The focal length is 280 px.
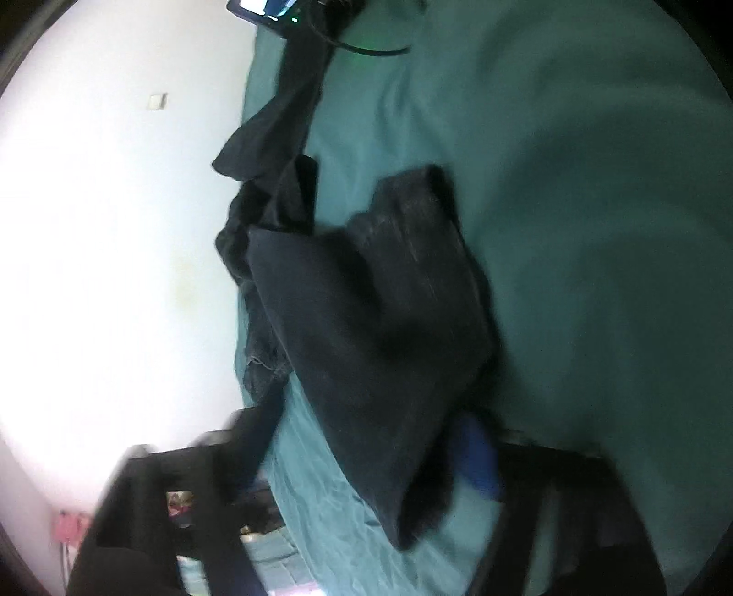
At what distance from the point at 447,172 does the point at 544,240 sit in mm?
45

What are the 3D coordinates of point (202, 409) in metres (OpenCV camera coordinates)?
(-0.887, 0.559, 1.280)

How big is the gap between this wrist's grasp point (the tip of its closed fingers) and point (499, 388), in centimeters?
6.8

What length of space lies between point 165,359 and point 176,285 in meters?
0.383

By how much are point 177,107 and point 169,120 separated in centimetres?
7.3

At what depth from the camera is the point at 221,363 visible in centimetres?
127.7

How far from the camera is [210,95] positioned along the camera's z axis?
865mm

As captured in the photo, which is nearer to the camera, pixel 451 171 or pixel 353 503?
pixel 451 171

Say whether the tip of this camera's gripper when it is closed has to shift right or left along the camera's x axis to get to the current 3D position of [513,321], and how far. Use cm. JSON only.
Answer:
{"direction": "right", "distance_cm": 4.3}

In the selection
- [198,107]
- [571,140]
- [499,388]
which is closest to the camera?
[571,140]

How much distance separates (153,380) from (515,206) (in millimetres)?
1588

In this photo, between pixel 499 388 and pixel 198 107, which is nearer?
pixel 499 388

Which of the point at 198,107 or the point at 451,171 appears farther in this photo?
the point at 198,107

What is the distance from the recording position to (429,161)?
97mm

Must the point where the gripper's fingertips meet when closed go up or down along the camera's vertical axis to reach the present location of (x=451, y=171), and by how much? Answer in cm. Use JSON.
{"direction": "up", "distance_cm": 8.2}

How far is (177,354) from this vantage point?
1.154 metres

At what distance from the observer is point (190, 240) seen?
1.058m

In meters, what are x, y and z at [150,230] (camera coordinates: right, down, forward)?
(-0.948, -0.335, 0.951)

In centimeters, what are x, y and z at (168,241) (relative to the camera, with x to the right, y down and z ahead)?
(-87.1, -28.9, 100.8)

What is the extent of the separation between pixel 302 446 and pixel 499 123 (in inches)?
11.71

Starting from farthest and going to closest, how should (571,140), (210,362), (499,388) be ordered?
(210,362) → (499,388) → (571,140)

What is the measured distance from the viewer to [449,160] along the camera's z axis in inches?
3.45

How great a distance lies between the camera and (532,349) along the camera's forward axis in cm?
6.8

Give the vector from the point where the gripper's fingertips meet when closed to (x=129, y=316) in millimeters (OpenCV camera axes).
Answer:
(-1108, 10, 852)

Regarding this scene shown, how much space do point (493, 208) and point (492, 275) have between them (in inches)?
0.80

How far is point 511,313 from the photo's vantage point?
0.241ft

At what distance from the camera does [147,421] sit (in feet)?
3.686
